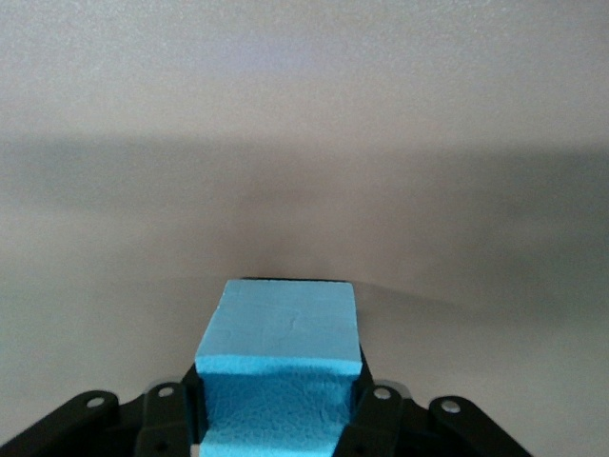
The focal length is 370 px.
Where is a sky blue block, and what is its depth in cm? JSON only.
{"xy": [278, 361], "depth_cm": 12.4}
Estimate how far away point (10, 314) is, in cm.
19.4
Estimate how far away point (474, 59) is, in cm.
13.9
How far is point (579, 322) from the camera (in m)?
0.18
